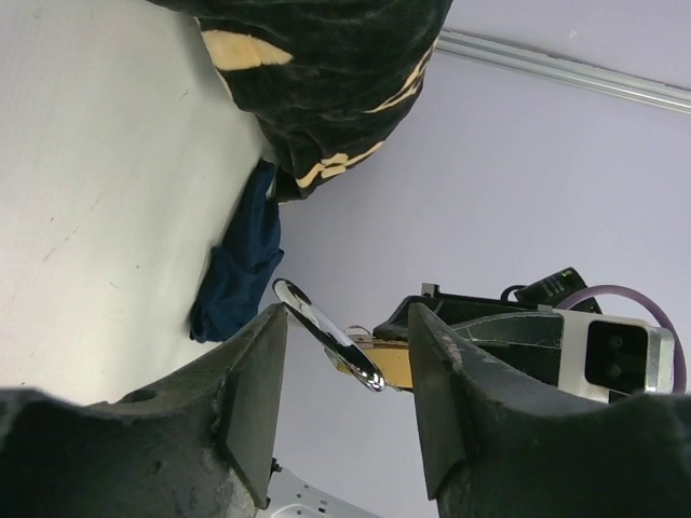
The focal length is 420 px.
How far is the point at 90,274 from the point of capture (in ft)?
1.024

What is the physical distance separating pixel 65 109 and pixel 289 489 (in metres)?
0.423

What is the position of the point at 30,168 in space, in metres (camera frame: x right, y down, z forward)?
(-0.183, -0.051, 0.237)

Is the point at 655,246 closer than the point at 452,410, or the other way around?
the point at 452,410

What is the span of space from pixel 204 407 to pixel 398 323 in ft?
0.645

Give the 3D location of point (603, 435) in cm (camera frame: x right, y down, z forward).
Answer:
(2.4, 1.7, 3.9)

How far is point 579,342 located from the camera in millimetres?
269

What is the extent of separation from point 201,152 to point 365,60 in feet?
0.649

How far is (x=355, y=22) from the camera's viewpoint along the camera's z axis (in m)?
0.303

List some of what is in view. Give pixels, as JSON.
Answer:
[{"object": "shackle", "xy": [324, 334]}]

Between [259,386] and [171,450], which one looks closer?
[171,450]

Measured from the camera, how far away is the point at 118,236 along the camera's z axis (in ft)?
1.099

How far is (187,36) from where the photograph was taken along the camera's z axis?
357 millimetres

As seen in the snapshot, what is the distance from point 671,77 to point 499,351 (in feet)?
2.617

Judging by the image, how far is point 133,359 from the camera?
0.411 meters

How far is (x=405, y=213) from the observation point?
80.6cm

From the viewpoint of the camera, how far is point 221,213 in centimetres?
54.1

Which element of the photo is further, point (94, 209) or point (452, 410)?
point (94, 209)
